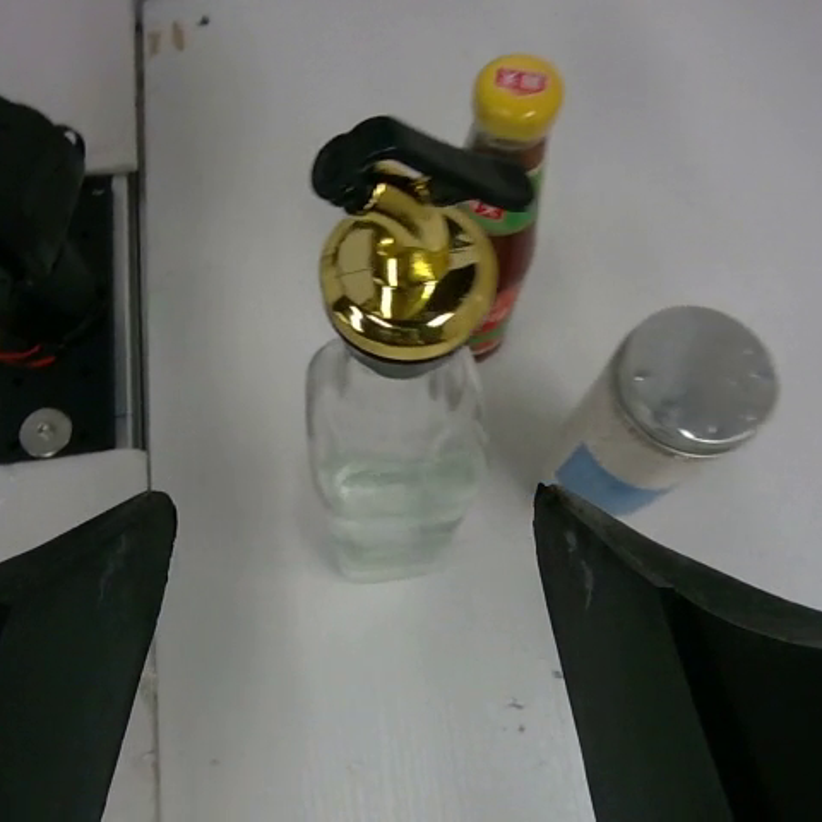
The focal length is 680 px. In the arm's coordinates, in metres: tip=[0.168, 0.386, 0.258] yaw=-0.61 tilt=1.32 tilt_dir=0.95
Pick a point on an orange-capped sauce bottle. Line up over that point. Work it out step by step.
Orange-capped sauce bottle: at (519, 86)
Spot straight below the gripper: (354, 638)
Gap right in the picture ≈ 0.059 m
Gap up in the picture ≈ 0.165 m
Picture right, in the arm's axes = (cos(yaw), sin(yaw)) = (cos(-0.61), sin(-0.61)) = (0.820, -0.573)
Picture up, in the arm's axes = (-sin(yaw), cos(yaw)) = (0.573, 0.820)
Move = gap right · picture right + gap up · picture up = 0.059 · (0.820, -0.573) + 0.165 · (0.573, 0.820) = (0.143, 0.101) m
New position = tip + move = (0.168, 0.386) + (0.143, 0.101) = (0.311, 0.487) m
Distance to move = √(0.143² + 0.101²) = 0.175 m
Lined up to begin with (within 0.02 m)? 0.175 ≥ 0.02, so no
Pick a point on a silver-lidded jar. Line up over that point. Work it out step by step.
Silver-lidded jar: at (687, 389)
Spot straight below the gripper: (354, 638)
Gap right in the picture ≈ 0.122 m
Gap up in the picture ≈ 0.067 m
Picture right, in the arm's axes = (cos(yaw), sin(yaw)) = (cos(-0.61), sin(-0.61)) = (0.820, -0.573)
Picture up, in the arm's axes = (-sin(yaw), cos(yaw)) = (0.573, 0.820)
Move = gap right · picture right + gap up · picture up = 0.122 · (0.820, -0.573) + 0.067 · (0.573, 0.820) = (0.138, -0.015) m
New position = tip + move = (0.168, 0.386) + (0.138, -0.015) = (0.306, 0.371) m
Distance to move = √(0.138² + (-0.015)²) = 0.139 m
Lined up to begin with (within 0.02 m)? 0.139 ≥ 0.02, so no
